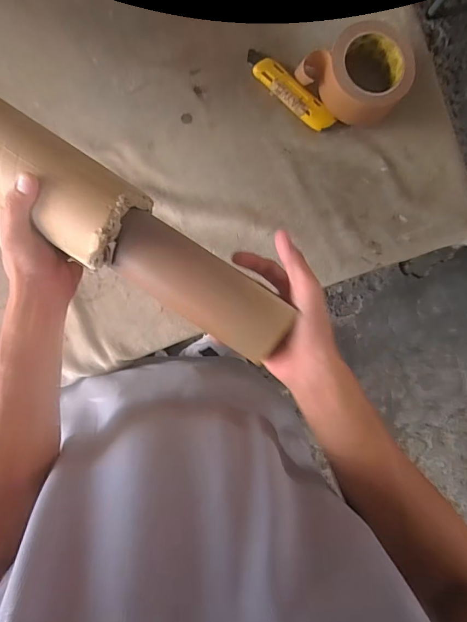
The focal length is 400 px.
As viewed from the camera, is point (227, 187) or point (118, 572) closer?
point (118, 572)

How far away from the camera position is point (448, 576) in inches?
11.93

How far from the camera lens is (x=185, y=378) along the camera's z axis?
0.484 metres

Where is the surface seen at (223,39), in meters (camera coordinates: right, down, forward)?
(-0.013, -0.370, 0.543)

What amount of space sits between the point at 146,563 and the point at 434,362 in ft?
4.479

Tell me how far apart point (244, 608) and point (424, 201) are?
1.822 feet

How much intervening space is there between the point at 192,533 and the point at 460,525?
0.231 m

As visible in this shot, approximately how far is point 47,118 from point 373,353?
1.084 meters

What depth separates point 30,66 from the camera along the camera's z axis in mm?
540

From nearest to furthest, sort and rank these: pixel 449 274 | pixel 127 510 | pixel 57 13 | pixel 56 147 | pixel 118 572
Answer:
pixel 118 572 < pixel 127 510 < pixel 56 147 < pixel 57 13 < pixel 449 274

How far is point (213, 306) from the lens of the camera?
0.338 meters

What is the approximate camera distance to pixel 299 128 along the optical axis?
1.830ft

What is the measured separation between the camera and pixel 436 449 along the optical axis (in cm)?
137.1

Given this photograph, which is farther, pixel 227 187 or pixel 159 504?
pixel 227 187

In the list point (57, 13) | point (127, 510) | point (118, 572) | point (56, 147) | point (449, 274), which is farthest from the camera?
point (449, 274)

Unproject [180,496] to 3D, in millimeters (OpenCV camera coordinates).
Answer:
(-34, 119, 258)

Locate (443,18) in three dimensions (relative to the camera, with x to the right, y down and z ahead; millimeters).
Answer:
(697, -971, 1325)

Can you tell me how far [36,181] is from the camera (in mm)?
316

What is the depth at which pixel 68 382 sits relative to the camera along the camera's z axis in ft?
1.881

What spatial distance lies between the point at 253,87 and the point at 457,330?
1164 mm

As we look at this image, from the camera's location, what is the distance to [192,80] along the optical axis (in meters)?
0.551

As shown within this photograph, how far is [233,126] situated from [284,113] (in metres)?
0.073

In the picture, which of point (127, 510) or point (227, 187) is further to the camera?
point (227, 187)
